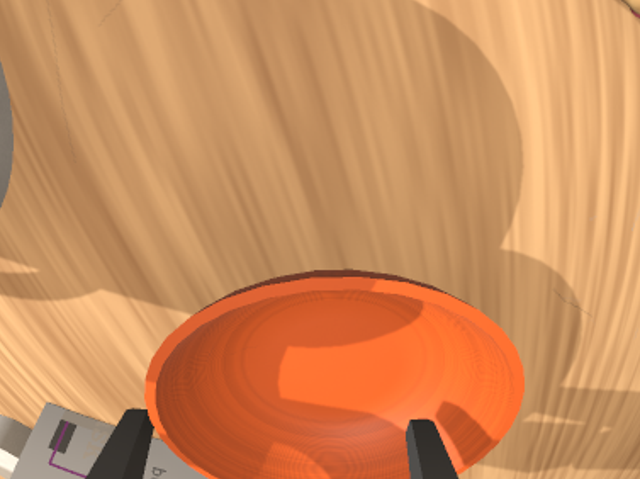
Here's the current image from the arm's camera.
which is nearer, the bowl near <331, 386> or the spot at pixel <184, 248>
The spot at pixel <184, 248>.

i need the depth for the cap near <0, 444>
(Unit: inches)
6 in.

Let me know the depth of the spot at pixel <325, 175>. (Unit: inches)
4 in.

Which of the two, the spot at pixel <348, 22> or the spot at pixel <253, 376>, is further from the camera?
The spot at pixel <253, 376>.

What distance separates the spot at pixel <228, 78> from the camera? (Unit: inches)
3 in.

